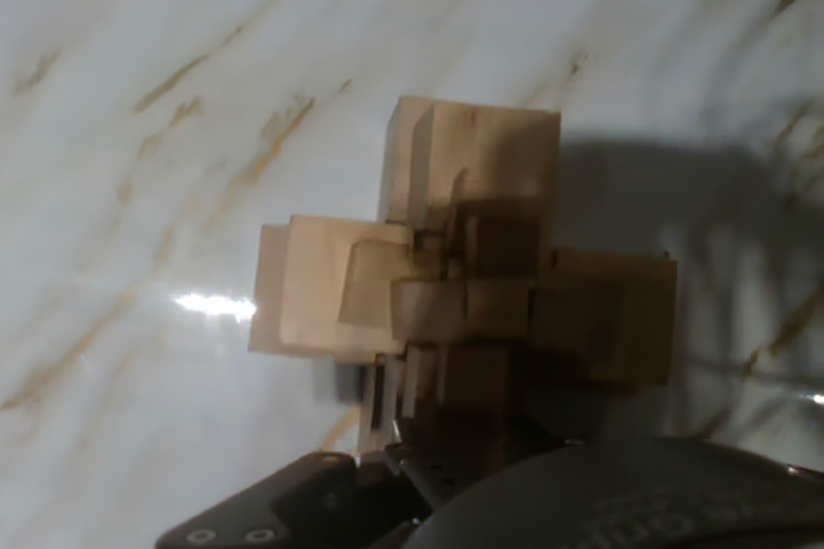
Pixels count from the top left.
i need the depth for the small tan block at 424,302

21.1 cm

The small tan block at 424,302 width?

2.2 cm

